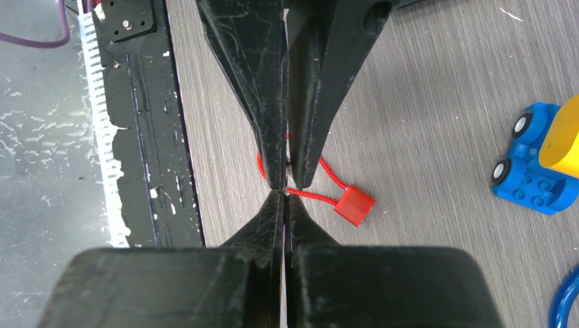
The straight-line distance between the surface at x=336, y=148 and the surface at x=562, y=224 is 9.0 in.
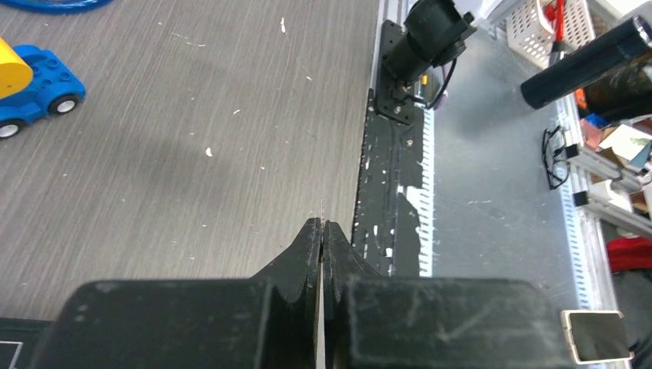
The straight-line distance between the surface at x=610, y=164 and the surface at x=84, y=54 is 38.6 in.
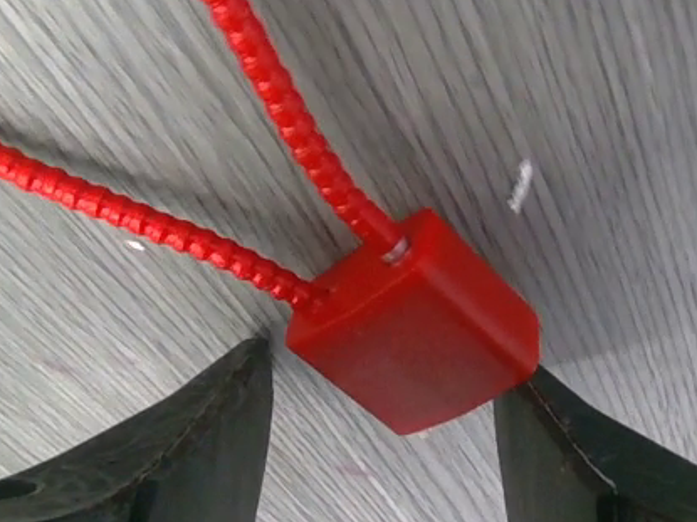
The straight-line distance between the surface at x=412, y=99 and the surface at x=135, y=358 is 3.3 in.
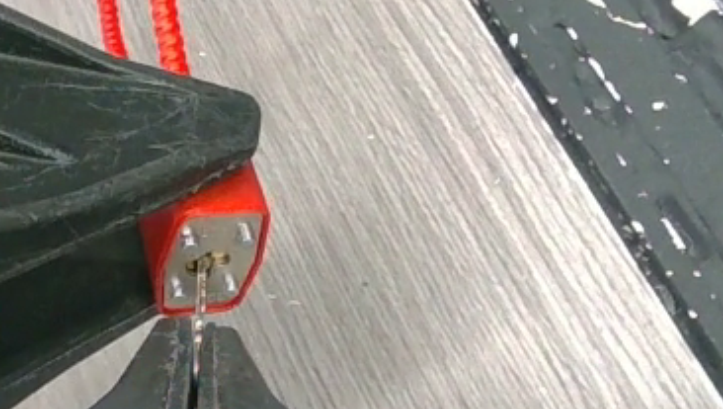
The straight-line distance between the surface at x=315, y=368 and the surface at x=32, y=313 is 7.6 in.
